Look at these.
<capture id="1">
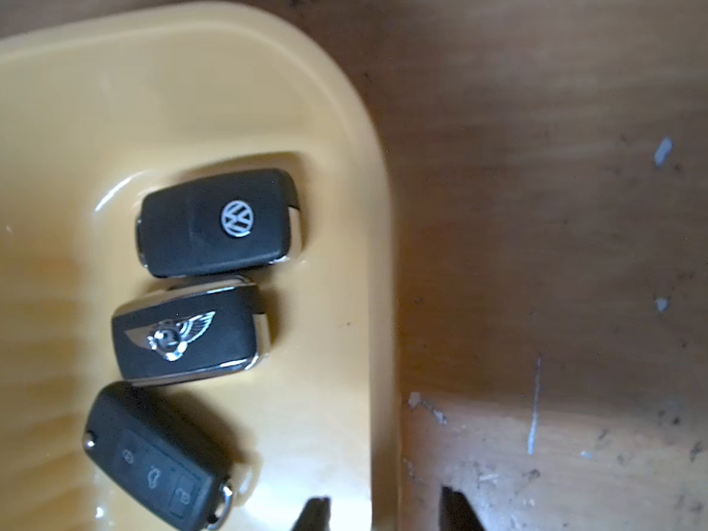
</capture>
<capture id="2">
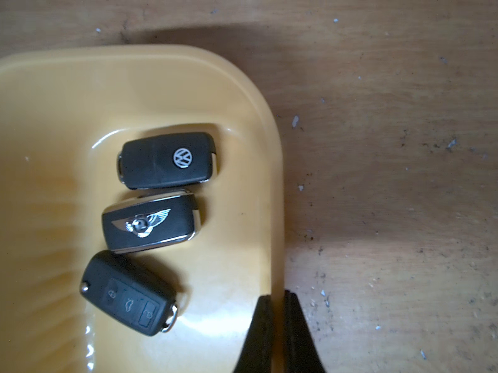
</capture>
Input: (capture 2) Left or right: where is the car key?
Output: Left
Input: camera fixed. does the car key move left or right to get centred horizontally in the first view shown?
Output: Right
